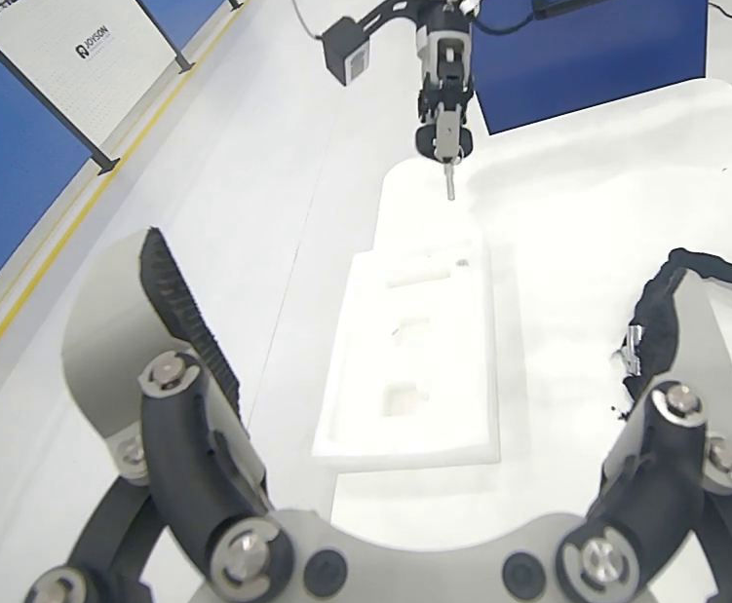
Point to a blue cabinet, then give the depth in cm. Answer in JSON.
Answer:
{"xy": [601, 8], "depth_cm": 64.7}

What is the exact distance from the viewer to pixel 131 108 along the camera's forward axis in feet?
11.797

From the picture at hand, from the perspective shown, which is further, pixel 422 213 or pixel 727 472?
pixel 422 213

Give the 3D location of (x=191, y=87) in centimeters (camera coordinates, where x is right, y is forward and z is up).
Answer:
(-141.6, 376.4, 172.7)

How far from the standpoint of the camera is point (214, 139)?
2.911 metres

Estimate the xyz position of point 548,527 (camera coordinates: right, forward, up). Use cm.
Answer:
(2.5, 6.5, -3.2)

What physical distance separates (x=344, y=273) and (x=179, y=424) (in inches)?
63.36

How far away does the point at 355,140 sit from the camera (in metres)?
2.201

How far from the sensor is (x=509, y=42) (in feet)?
2.371

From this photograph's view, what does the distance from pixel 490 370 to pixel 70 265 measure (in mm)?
2799

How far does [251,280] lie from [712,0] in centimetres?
230.2

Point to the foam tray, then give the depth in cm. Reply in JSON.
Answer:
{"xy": [416, 358], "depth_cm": 55.7}

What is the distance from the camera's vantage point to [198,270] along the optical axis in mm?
2118

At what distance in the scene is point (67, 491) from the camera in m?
1.662

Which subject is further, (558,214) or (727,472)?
(558,214)

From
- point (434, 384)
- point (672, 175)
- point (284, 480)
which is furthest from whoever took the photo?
point (284, 480)

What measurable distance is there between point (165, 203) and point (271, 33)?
82.64 inches

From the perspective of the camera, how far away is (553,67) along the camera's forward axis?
0.733m

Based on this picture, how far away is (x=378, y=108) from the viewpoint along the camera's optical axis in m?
2.291
